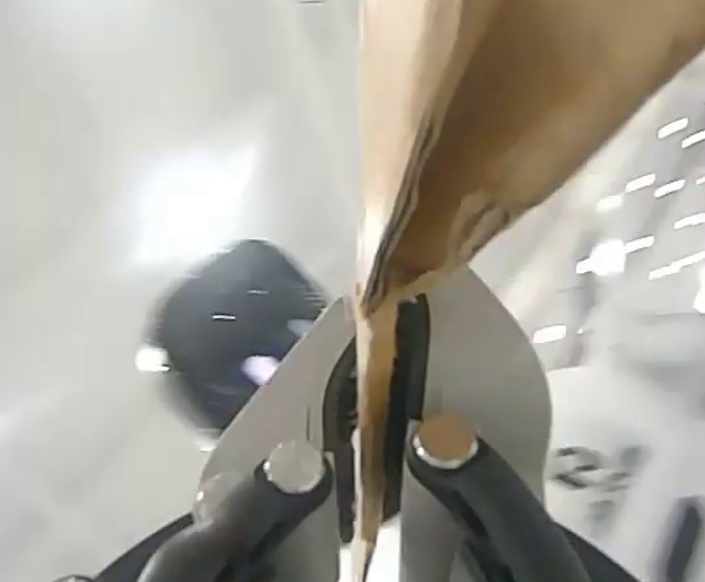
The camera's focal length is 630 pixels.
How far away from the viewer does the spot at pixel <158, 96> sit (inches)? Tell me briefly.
In this image, the depth of the spot at pixel <158, 96> is roughly 155.5 inches.
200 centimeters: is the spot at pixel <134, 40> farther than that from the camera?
yes
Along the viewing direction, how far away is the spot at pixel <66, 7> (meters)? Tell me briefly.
The spot at pixel <66, 7> lies at roughly 3.580 meters from the camera.
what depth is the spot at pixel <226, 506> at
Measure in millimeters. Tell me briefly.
From where the picture was taken, the spot at pixel <226, 506> is about 82 millimeters away.
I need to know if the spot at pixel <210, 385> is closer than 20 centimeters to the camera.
no
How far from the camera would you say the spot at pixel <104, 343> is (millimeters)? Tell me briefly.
From where the picture was taken, the spot at pixel <104, 343> is about 4071 millimeters away.
